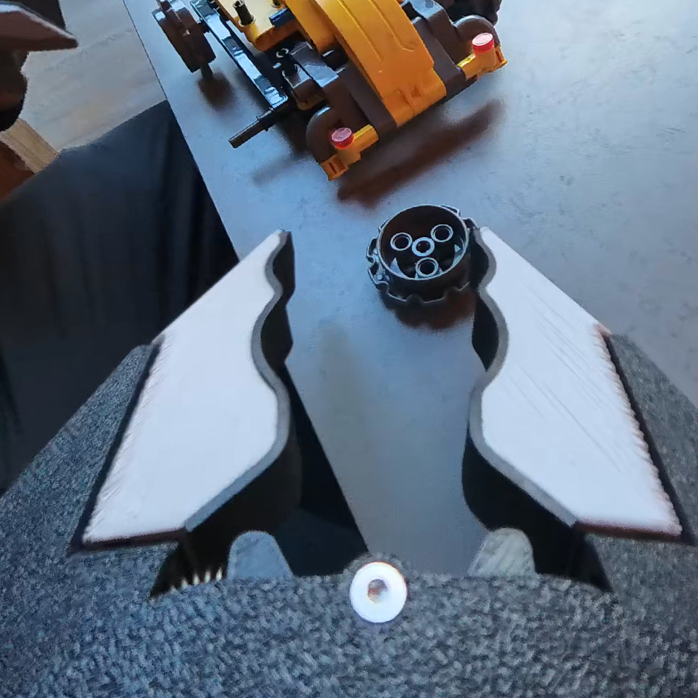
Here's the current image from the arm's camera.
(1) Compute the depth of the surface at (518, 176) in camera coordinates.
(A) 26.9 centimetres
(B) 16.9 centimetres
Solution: B
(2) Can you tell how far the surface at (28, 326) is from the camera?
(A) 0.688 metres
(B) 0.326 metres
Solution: B
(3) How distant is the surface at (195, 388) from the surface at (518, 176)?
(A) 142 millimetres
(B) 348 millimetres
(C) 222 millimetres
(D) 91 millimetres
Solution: A
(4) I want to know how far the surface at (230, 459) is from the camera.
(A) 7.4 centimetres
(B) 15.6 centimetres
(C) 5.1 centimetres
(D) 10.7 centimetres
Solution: A
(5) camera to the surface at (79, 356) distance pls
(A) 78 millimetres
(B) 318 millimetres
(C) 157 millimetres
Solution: B
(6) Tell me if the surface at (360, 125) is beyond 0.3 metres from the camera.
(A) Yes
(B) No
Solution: B
